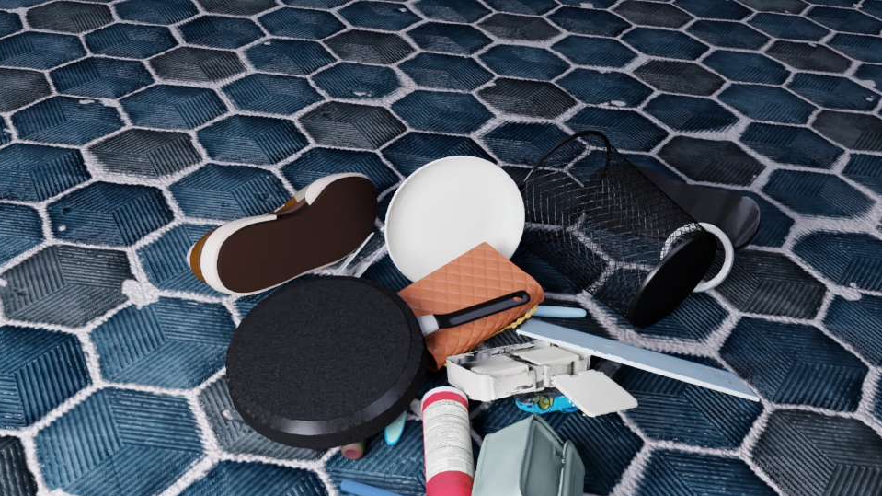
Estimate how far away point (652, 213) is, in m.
1.182
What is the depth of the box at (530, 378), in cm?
90.9
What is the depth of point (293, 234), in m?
1.069
